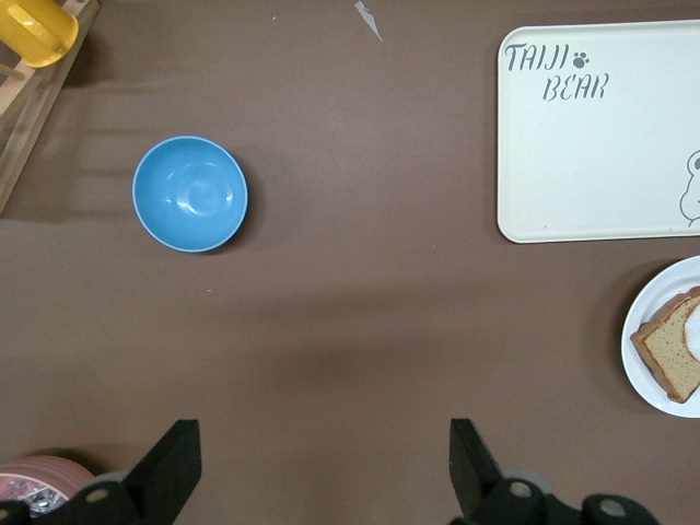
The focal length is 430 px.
The alignment correction needed for the blue bowl at pixel (190,191) in the end effector's frame is 195 mm to the left and 124 mm up.
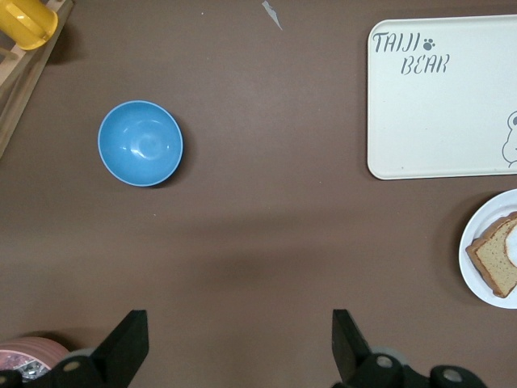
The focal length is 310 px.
The alignment correction needed for the blue bowl at pixel (140,141) in the end effector's frame is 195 mm to the left and 124 mm up.
